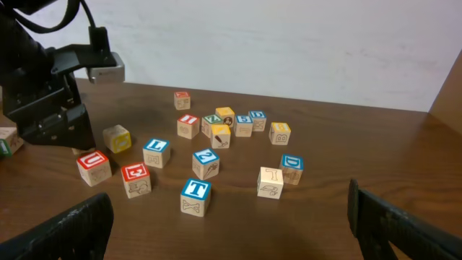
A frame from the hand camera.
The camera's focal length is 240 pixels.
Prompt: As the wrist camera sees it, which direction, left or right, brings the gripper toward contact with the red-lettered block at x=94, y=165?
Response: left

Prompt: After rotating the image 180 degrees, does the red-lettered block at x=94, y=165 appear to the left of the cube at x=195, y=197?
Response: no

